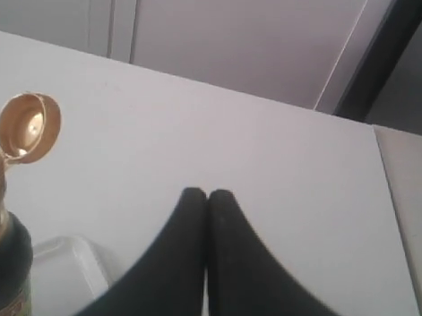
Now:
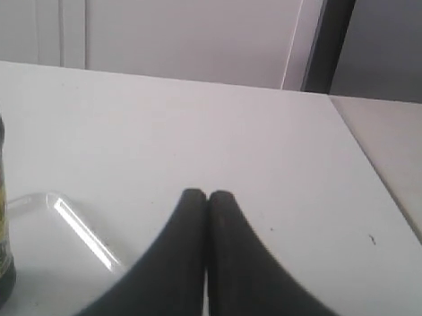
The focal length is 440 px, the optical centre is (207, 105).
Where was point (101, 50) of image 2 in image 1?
[145, 15]
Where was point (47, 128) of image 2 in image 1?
[81, 143]
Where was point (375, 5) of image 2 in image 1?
out of view
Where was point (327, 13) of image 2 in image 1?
[390, 13]
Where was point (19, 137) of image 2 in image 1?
[54, 153]
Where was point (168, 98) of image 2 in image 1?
[204, 113]
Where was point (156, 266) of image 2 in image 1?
on the gripper
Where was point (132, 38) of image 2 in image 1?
[178, 7]
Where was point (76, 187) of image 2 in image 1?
[102, 227]
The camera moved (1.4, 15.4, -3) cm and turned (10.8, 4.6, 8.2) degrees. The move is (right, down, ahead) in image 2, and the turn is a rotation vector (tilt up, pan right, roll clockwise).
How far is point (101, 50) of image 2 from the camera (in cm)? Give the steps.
Same point in image 1: (145, 15)
Lens distortion: small
With the camera's turn undone = (145, 15) rotated by (-10.8, -4.6, -8.2) degrees = (104, 110)
Shift in y = 110 − 50 = 60 px
Pixels from centre = 110 − 105 = 5 px
Depth = (focal length × move down − pixels from centre × move ahead) ÷ shift = (440 × 15.4 − 5 × (-3)) ÷ 60 = (6776 − (-15)) ÷ 60 = 6791 ÷ 60 = 113.2 cm
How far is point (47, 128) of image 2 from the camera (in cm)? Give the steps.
Same point in image 1: (81, 143)
Lens distortion: small
With the camera's turn undone = (81, 143) rotated by (-10.8, -4.6, -8.2) degrees = (49, 253)
Shift in y = 253 − 128 = 125 px
Pixels from centre = 253 − 105 = 148 px
Depth = (focal length × move down − pixels from centre × move ahead) ÷ shift = (440 × 15.4 − 148 × (-3)) ÷ 125 = (6776 − (-444)) ÷ 125 = 7220 ÷ 125 = 57.8 cm
